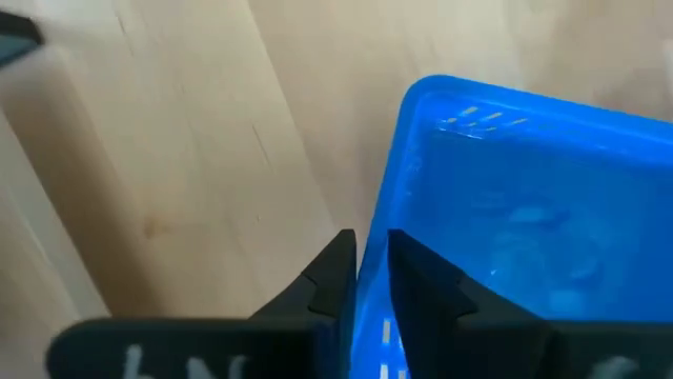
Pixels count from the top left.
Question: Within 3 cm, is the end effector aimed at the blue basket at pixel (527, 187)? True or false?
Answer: False

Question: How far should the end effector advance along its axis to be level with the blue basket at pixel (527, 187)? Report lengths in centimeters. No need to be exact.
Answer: 2 cm

